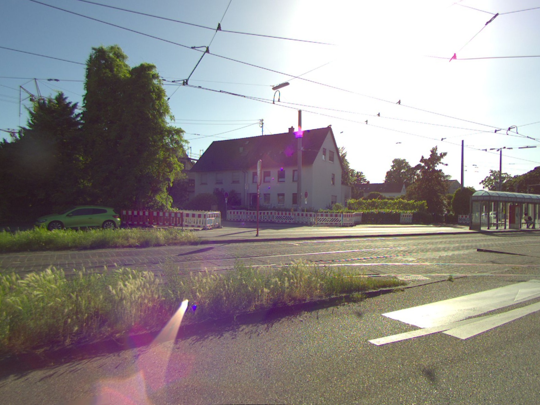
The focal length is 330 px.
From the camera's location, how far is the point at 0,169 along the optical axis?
18.3 metres

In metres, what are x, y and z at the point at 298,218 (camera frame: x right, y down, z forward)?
(2.54, 1.33, 29.74)

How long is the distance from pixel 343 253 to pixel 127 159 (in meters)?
17.5

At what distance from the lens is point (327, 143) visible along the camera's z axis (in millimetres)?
43003

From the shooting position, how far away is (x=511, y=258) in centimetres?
996

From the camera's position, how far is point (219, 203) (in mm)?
43887

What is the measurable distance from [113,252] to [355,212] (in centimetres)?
2691

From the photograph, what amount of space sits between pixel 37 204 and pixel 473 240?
24.4 meters

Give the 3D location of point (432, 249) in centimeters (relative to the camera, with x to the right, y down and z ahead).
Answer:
(553, 156, 1160)

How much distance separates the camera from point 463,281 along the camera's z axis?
6.88 metres

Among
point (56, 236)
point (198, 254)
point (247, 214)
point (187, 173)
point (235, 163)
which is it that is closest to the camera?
point (198, 254)

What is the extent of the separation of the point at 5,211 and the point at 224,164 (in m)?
28.7

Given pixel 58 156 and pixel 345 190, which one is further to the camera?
pixel 345 190

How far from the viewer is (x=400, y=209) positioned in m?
38.0

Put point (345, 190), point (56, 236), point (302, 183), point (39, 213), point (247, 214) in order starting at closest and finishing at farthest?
1. point (56, 236)
2. point (39, 213)
3. point (247, 214)
4. point (302, 183)
5. point (345, 190)

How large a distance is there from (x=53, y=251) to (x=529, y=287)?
11679 mm

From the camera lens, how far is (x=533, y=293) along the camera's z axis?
6134 millimetres

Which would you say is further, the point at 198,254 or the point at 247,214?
the point at 247,214

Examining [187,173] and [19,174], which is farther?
[187,173]

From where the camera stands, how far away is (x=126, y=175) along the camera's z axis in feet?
70.2

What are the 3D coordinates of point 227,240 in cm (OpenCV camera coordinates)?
(-170, 147, 1313)

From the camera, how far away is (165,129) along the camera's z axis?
74.3 ft

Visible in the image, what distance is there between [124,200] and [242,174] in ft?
75.9
